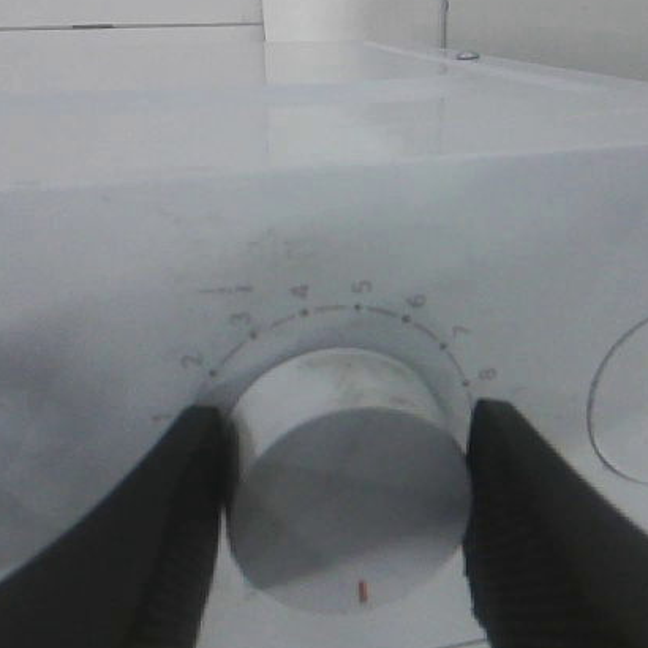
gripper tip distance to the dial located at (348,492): 1.0cm
